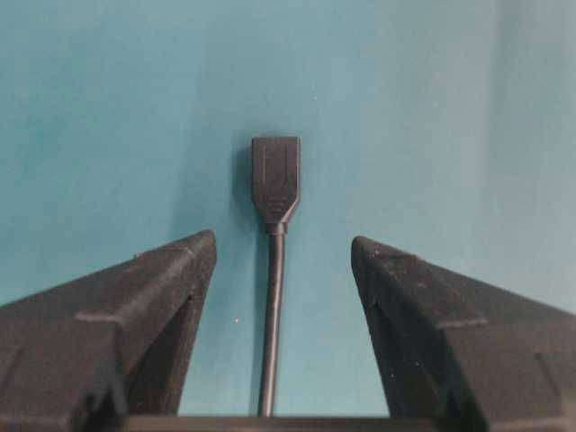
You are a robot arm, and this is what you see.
1. Let me know the depth of the point at (324, 139). Report lengths in millimetres.
It's 227 mm away.
2. Let me know the depth of the point at (305, 308). Report lengths in millimetres.
It's 222 mm away.
3. Let me know the depth of the point at (279, 199). Report lengths in millimetres.
It's 213 mm away.
4. Let me know the depth of the point at (89, 24). Report lengths in millimetres.
It's 223 mm away.
